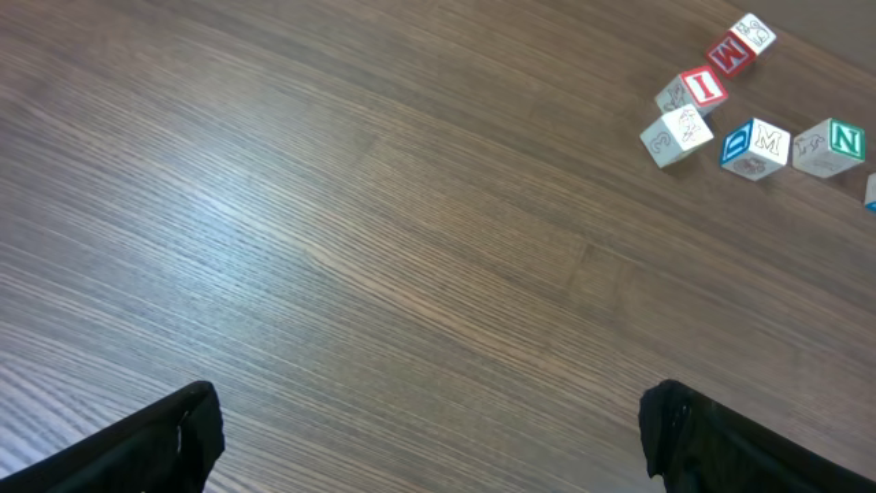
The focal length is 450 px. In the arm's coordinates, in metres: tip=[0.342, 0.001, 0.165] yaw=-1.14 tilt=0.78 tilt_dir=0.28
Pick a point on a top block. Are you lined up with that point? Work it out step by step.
Top block: at (749, 36)
Where the gripper would land if lowered straight down: (392, 396)
Error right in the picture ~ 0.268 m
Error up in the picture ~ 0.270 m
Picture right, in the arm's axes = (cos(yaw), sin(yaw)) = (cos(-1.14), sin(-1.14)) = (0.418, -0.909)
Picture up, in the arm's axes = (-sin(yaw), cos(yaw)) = (0.909, 0.418)
Move = error right * picture right + error up * picture up = 0.268 * (0.418, -0.909) + 0.270 * (0.909, 0.418) = (0.357, -0.131) m
Goal = tip + move = (0.342, 0.001) + (0.357, -0.131) = (0.699, -0.130) m
Length of the move = sqrt(0.357**2 + (-0.131)**2) = 0.380 m
Lined up (within 0.02 m)? 0.380 >= 0.02, so no
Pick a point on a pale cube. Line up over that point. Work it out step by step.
Pale cube: at (674, 137)
Where the gripper would land if lowered straight down: (392, 396)
Error right in the picture ~ 0.190 m
Error up in the picture ~ 0.174 m
Picture right, in the arm's axes = (cos(yaw), sin(yaw)) = (cos(-1.14), sin(-1.14)) = (0.418, -0.909)
Picture up, in the arm's axes = (-sin(yaw), cos(yaw)) = (0.909, 0.418)
Move = error right * picture right + error up * picture up = 0.190 * (0.418, -0.909) + 0.174 * (0.909, 0.418) = (0.238, -0.100) m
Goal = tip + move = (0.342, 0.001) + (0.238, -0.100) = (0.580, -0.099) m
Length of the move = sqrt(0.238**2 + (-0.100)**2) = 0.258 m
Lined up already (within 0.02 m)? 0.258 >= 0.02, so no
